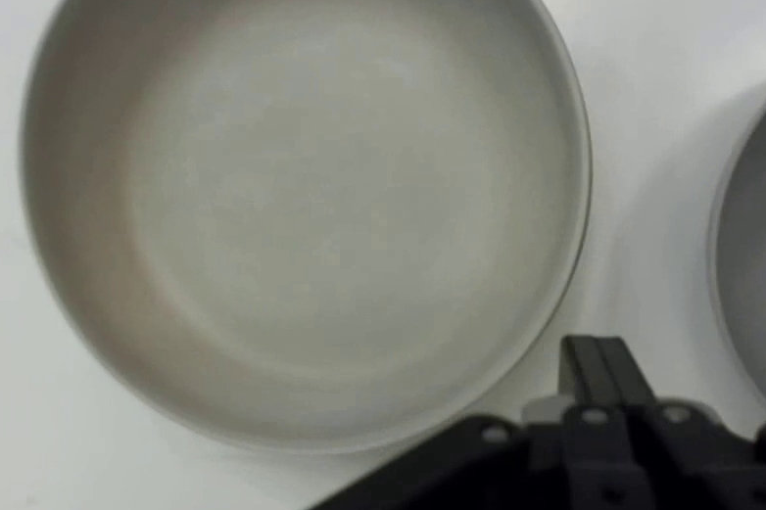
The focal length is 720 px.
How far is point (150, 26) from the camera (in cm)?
28.8
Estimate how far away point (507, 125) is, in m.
0.301
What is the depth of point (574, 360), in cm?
15.4
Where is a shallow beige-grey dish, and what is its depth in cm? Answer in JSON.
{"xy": [306, 144], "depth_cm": 31.4}
